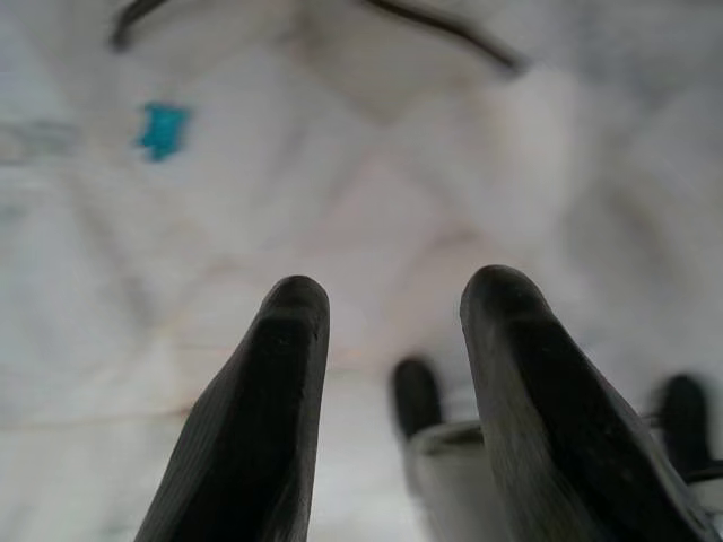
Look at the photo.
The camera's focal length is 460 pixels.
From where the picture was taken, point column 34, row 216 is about 775 millimeters away.
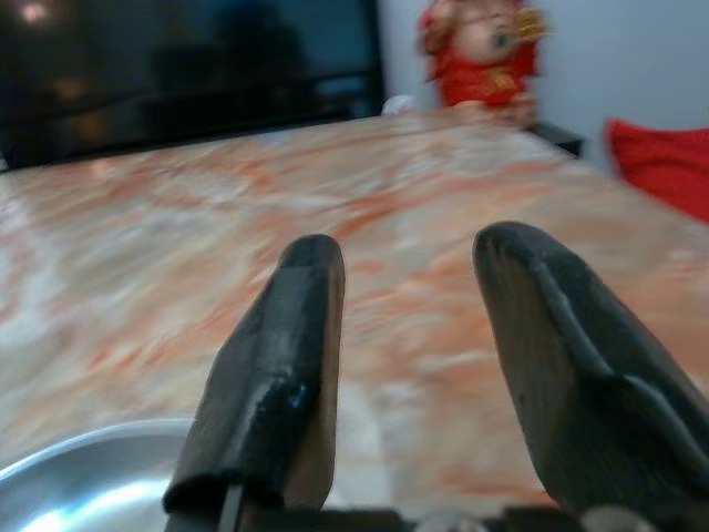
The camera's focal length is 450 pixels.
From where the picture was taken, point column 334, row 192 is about 485 millimeters away.
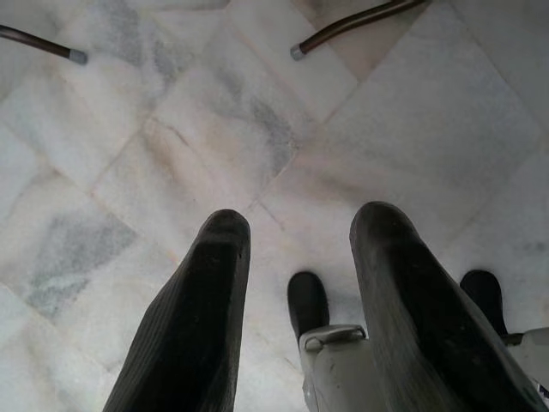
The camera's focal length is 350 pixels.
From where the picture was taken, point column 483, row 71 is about 652 millimeters away.
